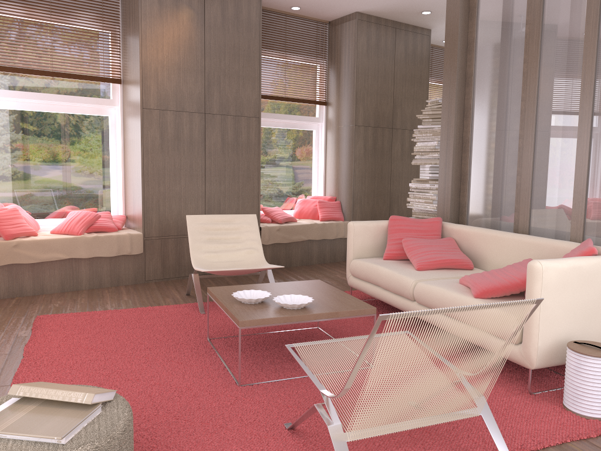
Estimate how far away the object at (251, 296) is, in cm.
324.2
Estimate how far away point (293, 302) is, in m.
3.111
